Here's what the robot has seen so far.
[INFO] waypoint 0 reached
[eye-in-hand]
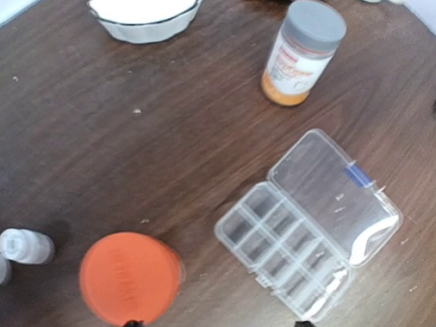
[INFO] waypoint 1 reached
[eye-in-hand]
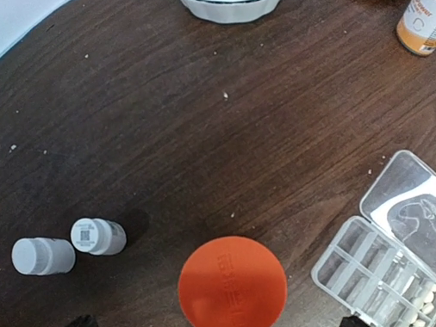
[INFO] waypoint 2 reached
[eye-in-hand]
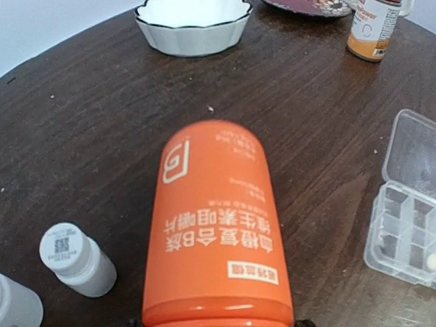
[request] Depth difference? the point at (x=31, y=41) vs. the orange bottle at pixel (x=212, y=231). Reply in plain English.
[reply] By about 0.267 m.
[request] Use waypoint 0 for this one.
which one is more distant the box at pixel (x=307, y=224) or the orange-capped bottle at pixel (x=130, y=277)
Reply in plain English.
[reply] That's the box.
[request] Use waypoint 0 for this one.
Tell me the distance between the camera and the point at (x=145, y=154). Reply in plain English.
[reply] The point at (x=145, y=154) sits about 0.274 m away.
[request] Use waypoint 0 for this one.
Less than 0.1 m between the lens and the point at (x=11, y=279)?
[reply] No.
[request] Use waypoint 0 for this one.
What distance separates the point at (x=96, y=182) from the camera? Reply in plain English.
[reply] That's 0.261 m.
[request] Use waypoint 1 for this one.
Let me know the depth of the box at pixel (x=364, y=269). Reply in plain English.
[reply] 0.207 m or so.
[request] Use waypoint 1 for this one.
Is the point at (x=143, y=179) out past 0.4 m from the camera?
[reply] No.
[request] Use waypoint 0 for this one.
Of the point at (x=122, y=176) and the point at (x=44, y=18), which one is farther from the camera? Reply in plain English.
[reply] The point at (x=44, y=18) is further.
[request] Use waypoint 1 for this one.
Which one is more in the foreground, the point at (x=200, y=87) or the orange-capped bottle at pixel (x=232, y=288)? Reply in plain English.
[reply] Pretty sure it's the orange-capped bottle at pixel (x=232, y=288).
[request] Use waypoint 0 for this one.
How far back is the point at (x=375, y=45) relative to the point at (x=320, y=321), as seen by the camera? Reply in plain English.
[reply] By about 0.126 m.
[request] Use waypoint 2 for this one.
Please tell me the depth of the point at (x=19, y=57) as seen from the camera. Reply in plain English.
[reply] It's about 0.351 m away.
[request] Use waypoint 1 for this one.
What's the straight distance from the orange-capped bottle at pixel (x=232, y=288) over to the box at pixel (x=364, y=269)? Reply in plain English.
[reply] Estimated: 0.144 m.
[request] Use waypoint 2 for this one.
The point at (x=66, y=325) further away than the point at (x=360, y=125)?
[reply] No.
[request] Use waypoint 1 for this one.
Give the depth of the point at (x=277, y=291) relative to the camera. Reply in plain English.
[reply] Approximately 0.122 m.
